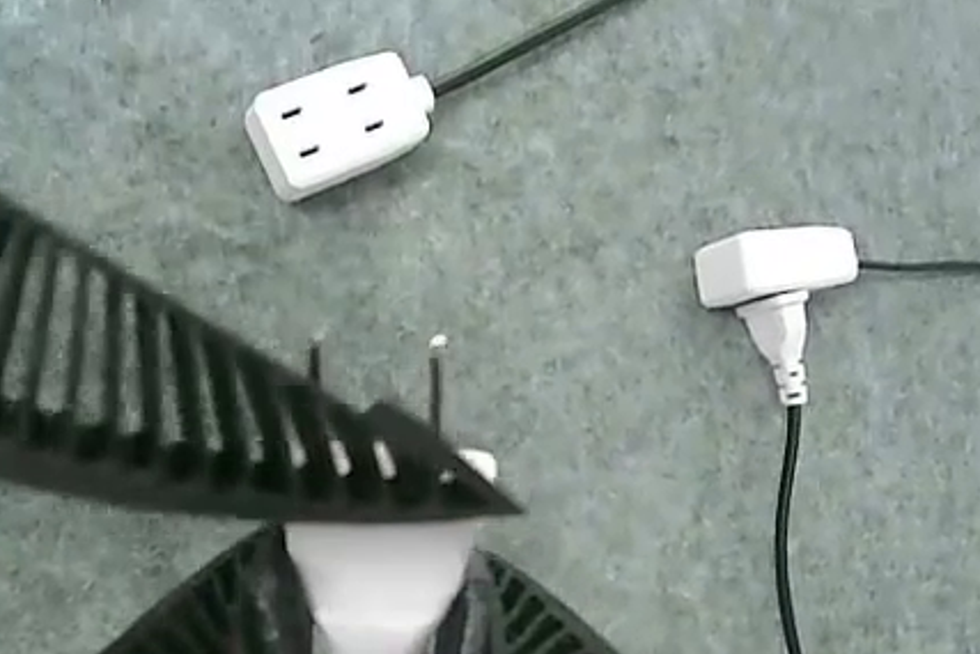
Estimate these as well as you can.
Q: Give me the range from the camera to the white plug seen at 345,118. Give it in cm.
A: 30.2
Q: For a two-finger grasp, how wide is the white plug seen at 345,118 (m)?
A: 0.031
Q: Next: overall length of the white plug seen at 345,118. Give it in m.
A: 0.058
